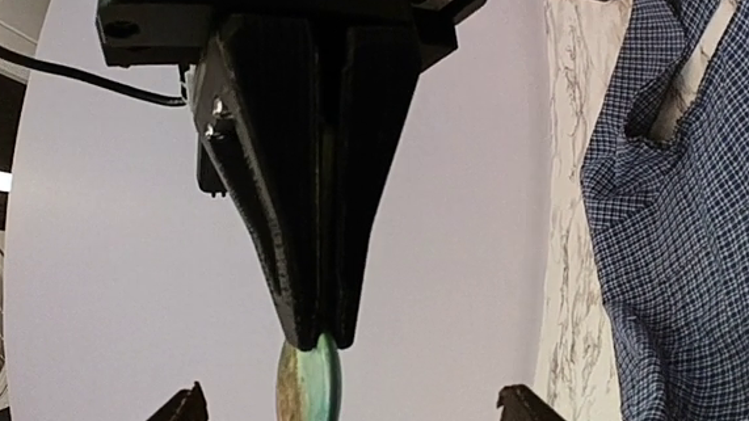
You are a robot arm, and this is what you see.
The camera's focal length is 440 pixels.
What sideways direction in this view does the garment at pixel [673, 206] need to be moved for it to be in line with the gripper? Return JSON.
=> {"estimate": "left"}
Judging by the picture, is the gripper right of the thin pale disc or left of it? Return JSON.
=> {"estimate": "right"}
Suppose the thin pale disc doesn't move. Would the garment at pixel [673, 206] have to travel farther from the camera or closer to the camera to reach it? Return JSON.
=> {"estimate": "closer"}
To get the garment at pixel [673, 206] onto the thin pale disc, is the required image direction down or up? Return JSON.
=> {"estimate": "down"}
